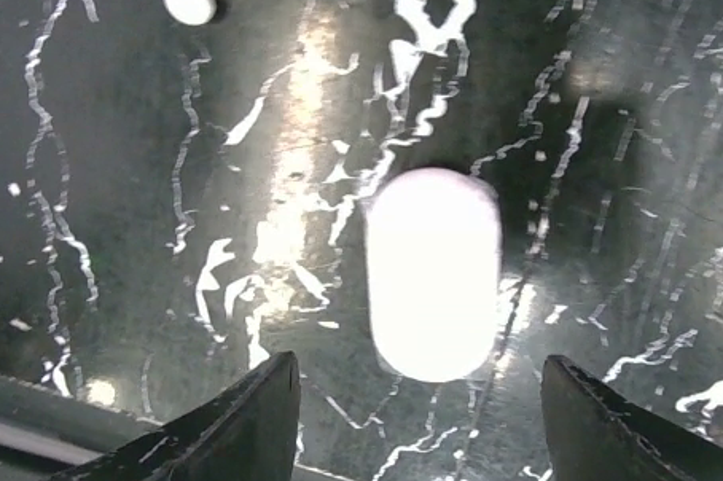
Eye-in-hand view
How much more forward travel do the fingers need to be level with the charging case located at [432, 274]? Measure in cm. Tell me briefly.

3.9 centimeters ahead.

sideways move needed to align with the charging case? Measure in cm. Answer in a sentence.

It comes to 0.4 centimeters to the right.

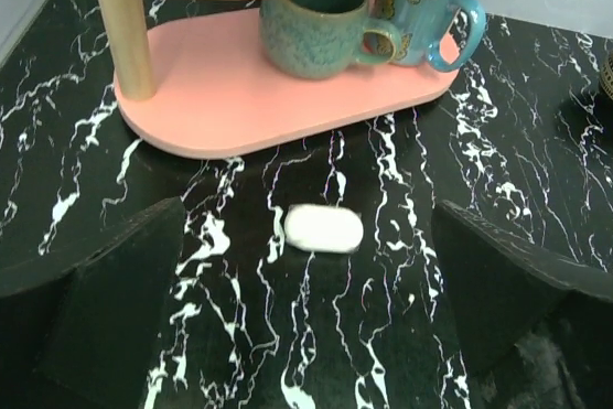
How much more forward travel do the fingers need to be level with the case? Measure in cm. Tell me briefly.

10.4 centimeters ahead.

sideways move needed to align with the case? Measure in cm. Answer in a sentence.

It comes to 1.2 centimeters to the right.

